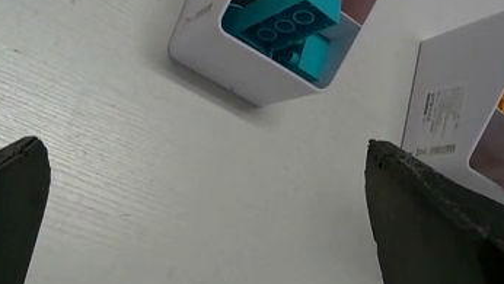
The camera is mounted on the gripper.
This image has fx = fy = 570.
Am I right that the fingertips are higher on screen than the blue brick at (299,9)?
no
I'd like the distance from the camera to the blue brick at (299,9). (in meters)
0.347
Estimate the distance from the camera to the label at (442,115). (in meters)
0.488
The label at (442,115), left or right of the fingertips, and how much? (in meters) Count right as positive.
0.189
